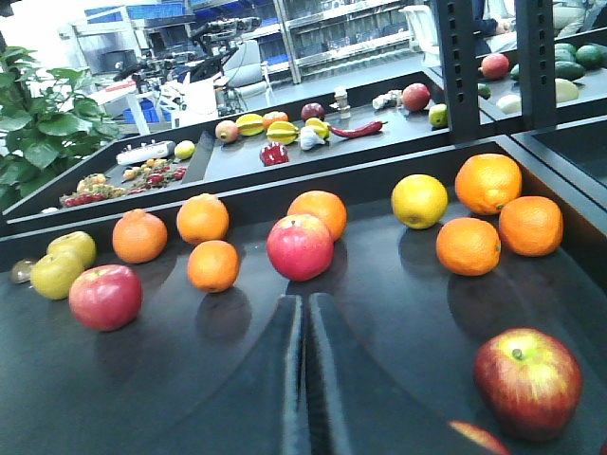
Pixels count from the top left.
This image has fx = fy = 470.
- depth of the black display tray at column 398, row 314
Tell me briefly.
- Around 56.0 centimetres.
- The black display tray at column 398, row 314 and point column 74, row 135: distance? Tell me briefly.
- Just about 231.5 centimetres.
- Give me the range from the camera to point column 147, row 226. Tell me briefly.
- About 85.8 centimetres from the camera.
- Compare the depth of point column 552, row 113 and point column 396, row 108. Which is farther? Answer in a sentence.
- Point column 396, row 108 is deeper.
- depth of point column 88, row 124
Tell me briefly.
- 238.0 centimetres or so.
- Estimate the real-world distance between point column 147, row 226 and point column 552, row 113. Answer in a sentence.
- I get 74.3 centimetres.
